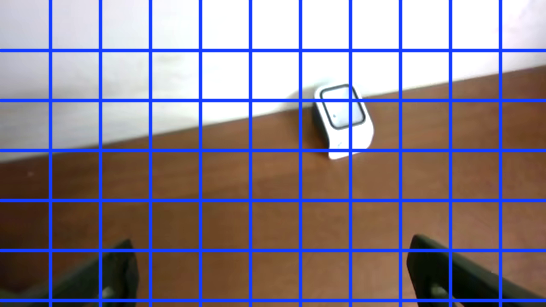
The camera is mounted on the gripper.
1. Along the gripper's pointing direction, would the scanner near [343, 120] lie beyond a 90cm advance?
no
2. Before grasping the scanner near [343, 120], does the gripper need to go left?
no
